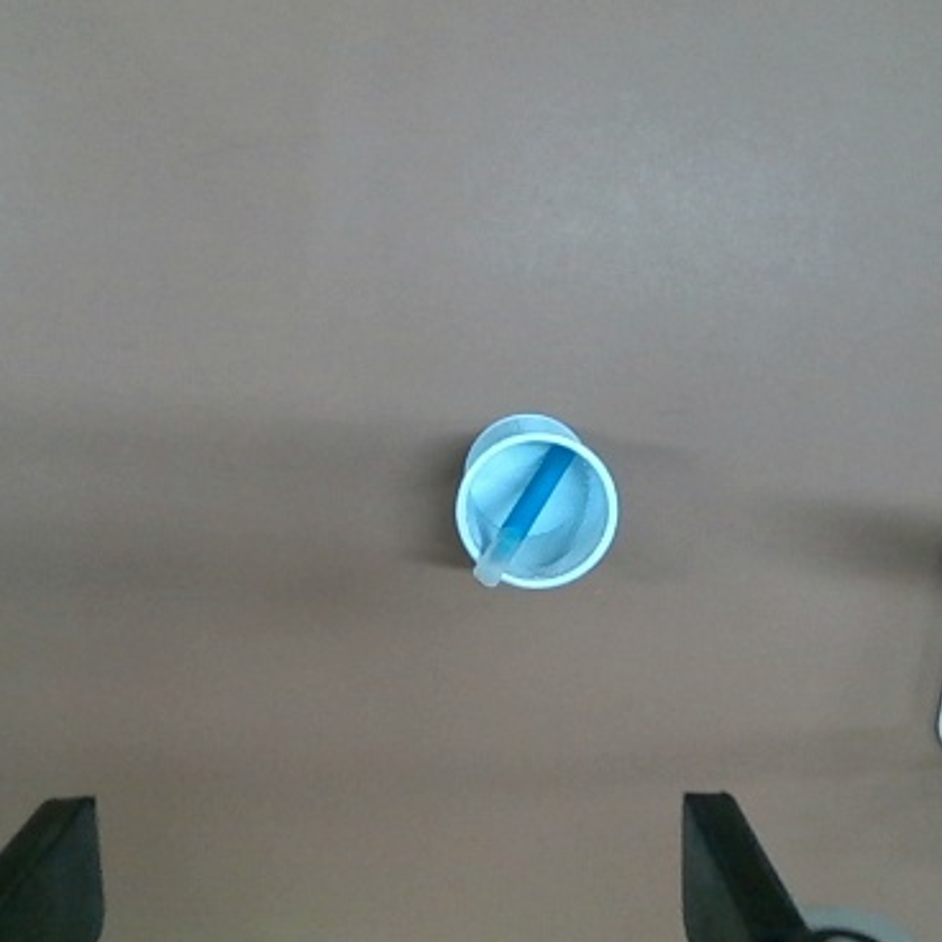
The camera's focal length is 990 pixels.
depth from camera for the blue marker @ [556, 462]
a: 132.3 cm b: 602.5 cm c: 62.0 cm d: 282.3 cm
c
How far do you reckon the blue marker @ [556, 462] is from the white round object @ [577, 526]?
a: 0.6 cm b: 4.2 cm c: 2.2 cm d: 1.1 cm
b
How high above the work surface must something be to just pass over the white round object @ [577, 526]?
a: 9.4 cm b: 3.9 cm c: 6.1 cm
a
